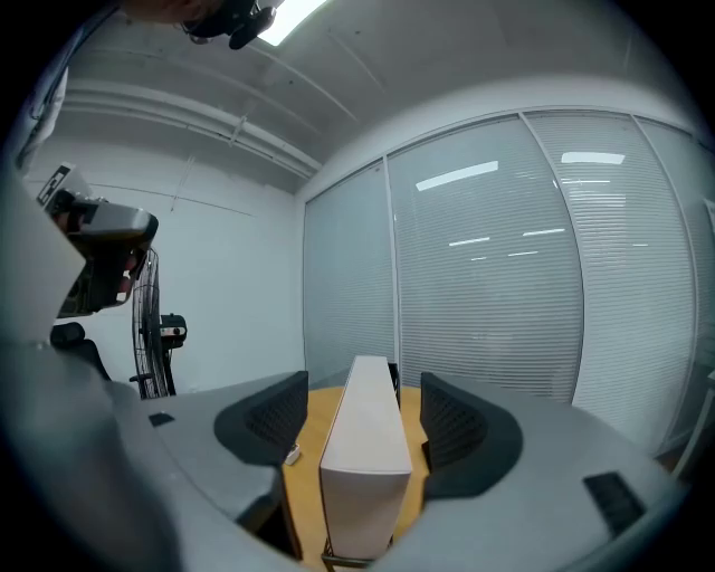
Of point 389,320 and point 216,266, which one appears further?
point 216,266

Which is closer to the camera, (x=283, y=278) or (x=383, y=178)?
(x=383, y=178)

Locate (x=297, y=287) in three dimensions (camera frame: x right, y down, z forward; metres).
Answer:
(-0.692, 0.004, 1.833)

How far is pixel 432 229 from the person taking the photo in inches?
38.72

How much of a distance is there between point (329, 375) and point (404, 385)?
773 mm

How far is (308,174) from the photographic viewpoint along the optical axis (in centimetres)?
177.0

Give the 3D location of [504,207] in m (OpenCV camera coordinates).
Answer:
(0.811, -0.449, 0.719)

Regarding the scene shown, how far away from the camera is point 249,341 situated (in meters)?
1.46

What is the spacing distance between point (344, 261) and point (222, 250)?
3.950 feet

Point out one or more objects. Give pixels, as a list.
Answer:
- folder [364,458]

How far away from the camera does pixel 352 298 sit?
136.1 centimetres

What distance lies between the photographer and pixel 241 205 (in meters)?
1.51

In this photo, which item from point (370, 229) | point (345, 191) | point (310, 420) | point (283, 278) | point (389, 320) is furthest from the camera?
point (283, 278)

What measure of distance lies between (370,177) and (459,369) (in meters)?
1.57

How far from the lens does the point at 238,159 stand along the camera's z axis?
1.45 metres

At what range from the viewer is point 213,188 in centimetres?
127.2

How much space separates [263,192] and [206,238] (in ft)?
2.85

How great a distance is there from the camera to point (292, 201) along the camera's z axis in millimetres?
1995
